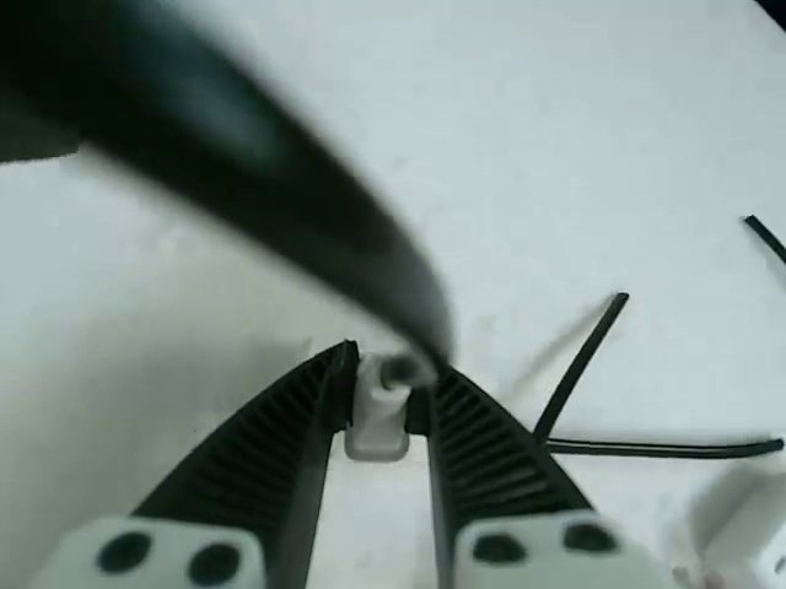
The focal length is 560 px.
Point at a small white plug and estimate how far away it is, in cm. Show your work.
Pixel: (373, 423)
Edges: (380, 461), (401, 352)
Apparent size = sqrt((401 - 380)^2 + (461 - 352)^2) = 111 px
Physical size ≈ 2.6 cm
Depth = focal length * physical size / apparent size = 560 * 2.6 / 111 = 13.1 cm
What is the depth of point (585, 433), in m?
0.198
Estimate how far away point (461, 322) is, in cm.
20.5
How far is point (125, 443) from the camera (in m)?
0.164
